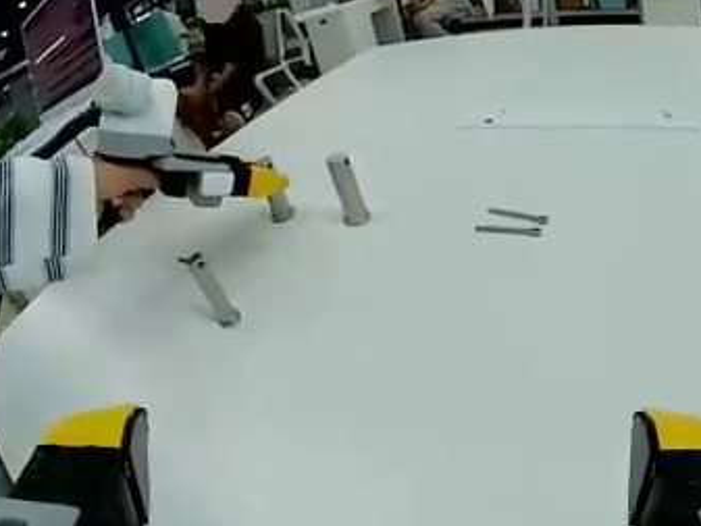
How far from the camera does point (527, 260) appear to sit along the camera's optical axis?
0.951 ft

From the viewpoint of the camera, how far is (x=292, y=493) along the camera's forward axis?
20.6 centimetres

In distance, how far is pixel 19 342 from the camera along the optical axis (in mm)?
409

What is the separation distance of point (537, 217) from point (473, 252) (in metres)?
0.063

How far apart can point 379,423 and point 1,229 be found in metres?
0.304

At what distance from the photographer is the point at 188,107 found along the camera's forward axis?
2102 millimetres

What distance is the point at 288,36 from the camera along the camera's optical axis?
333.0 cm

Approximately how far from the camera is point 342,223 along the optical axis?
0.404m

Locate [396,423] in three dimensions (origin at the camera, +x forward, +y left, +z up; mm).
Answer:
(224, -24, -86)

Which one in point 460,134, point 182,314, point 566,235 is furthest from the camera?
point 460,134

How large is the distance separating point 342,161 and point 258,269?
0.119m

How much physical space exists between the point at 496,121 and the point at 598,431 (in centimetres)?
40.5

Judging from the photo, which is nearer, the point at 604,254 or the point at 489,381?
the point at 489,381

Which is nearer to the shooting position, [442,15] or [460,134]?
[460,134]

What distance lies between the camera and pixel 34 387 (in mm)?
333

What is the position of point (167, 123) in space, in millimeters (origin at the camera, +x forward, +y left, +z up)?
(321, 149, 109)

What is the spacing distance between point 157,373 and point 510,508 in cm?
26.1

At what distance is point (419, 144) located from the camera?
494 millimetres

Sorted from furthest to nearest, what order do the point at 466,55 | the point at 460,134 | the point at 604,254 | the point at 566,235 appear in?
the point at 466,55 > the point at 460,134 > the point at 566,235 > the point at 604,254

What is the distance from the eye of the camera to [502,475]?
0.181m

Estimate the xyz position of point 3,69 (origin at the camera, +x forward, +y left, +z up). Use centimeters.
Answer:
(377.2, 432.6, 222.2)

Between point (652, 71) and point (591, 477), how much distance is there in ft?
1.996
